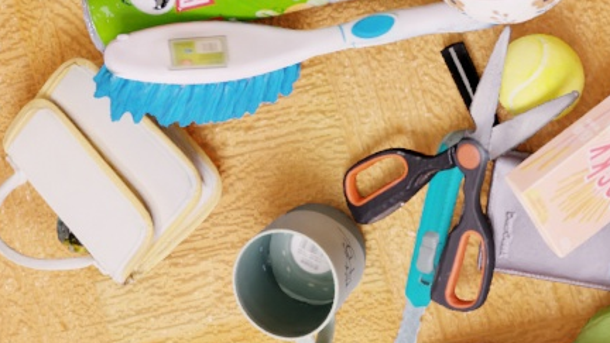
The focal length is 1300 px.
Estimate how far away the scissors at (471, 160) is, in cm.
96.2
